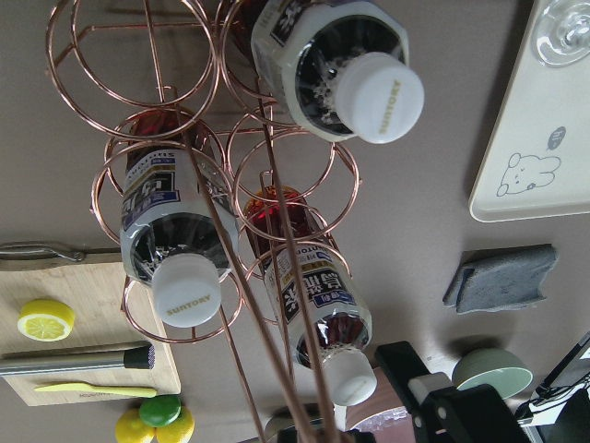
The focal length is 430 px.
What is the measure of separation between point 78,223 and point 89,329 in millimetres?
174

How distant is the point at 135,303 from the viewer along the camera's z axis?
0.53m

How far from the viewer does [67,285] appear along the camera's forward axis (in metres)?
0.49

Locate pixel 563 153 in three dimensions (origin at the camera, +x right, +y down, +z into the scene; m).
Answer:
(0.287, -0.075, 0.458)

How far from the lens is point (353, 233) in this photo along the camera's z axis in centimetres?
50.8

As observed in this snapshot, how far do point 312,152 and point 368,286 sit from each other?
0.24m

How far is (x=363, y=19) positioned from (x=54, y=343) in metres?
0.57

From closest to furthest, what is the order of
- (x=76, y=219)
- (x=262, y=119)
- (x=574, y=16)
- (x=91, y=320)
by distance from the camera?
1. (x=262, y=119)
2. (x=574, y=16)
3. (x=76, y=219)
4. (x=91, y=320)

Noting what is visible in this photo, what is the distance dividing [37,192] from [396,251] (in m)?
0.40

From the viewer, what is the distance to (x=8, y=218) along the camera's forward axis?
0.43 meters

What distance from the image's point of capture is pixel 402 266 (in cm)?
56.1

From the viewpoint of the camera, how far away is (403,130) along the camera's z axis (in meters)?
0.17

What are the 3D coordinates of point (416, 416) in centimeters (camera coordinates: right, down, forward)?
(6.0, 9.5, 21.2)

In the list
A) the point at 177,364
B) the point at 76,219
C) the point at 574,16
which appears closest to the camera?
the point at 574,16

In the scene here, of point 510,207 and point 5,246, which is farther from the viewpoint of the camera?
point 510,207

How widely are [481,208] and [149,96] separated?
377mm

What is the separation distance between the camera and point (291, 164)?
429 mm

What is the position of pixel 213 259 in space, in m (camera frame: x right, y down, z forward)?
(-0.043, 0.019, 0.226)

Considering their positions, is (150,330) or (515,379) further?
(515,379)

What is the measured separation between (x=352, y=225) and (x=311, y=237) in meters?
0.18

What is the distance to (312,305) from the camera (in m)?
0.28

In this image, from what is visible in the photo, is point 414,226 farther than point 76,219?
Yes

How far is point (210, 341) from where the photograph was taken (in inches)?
24.94
